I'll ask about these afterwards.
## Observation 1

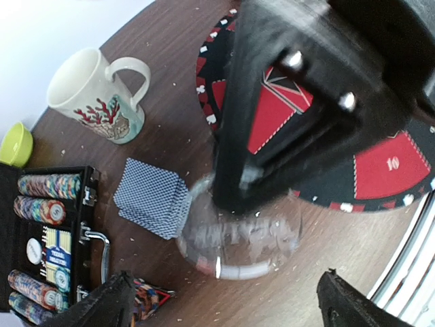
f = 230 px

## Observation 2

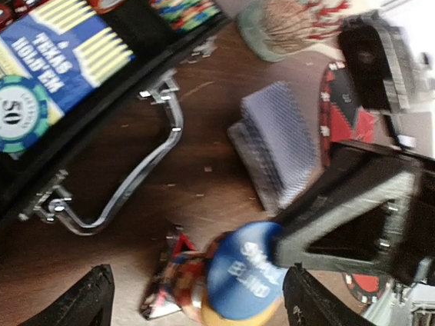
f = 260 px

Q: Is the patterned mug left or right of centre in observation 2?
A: right
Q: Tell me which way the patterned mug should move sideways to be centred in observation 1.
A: right
